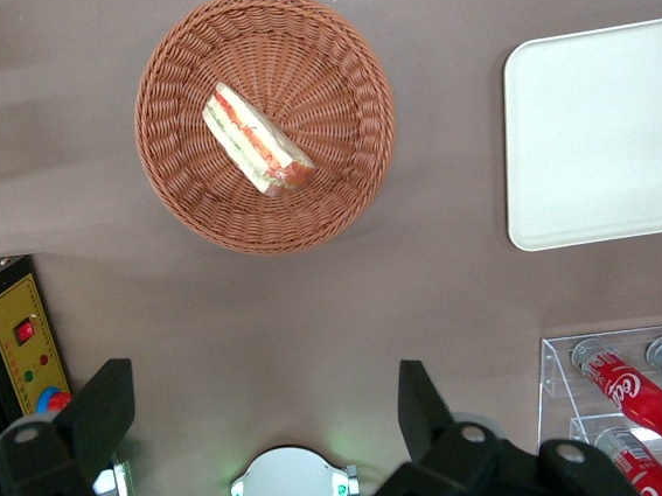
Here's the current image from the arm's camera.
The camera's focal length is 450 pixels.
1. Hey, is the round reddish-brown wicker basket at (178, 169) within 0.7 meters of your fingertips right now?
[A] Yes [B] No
A
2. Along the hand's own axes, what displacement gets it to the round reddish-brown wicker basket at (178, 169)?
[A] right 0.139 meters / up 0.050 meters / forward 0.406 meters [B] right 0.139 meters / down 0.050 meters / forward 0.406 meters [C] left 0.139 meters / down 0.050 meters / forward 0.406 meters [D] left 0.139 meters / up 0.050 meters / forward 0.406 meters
D
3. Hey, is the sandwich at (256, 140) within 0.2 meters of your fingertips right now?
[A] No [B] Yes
A
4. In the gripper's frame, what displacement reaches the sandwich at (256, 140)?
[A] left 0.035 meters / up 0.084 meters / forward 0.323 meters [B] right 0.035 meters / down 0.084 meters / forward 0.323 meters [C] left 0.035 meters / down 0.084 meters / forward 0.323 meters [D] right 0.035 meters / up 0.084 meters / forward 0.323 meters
A
